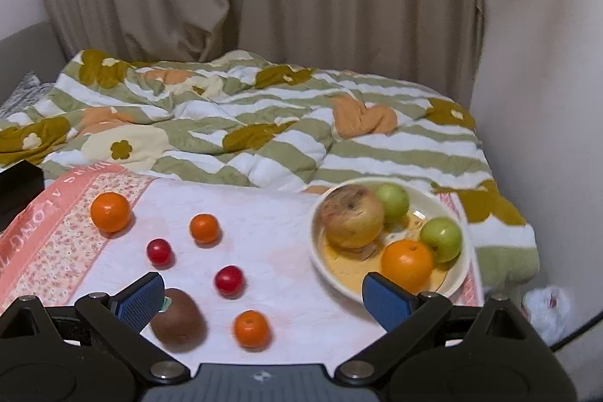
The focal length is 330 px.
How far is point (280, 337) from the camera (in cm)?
30.2
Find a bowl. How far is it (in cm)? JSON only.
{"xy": [426, 205], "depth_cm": 39.5}
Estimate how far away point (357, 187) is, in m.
0.358
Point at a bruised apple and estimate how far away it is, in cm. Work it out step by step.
Pixel: (351, 213)
Edge pixels: (342, 187), (364, 247)
Size in the image = sqrt((364 - 342)^2 + (247 - 187)^2) = 64 px
Actual size: about 7.2 cm
Depth = focal length * actual size / size in the image = 330 * 7.2 / 64 = 37.1 cm
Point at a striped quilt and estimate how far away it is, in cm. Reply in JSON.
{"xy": [235, 119], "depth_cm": 96.7}
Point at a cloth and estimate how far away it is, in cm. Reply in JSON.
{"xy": [387, 4], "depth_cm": 112.3}
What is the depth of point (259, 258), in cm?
37.8
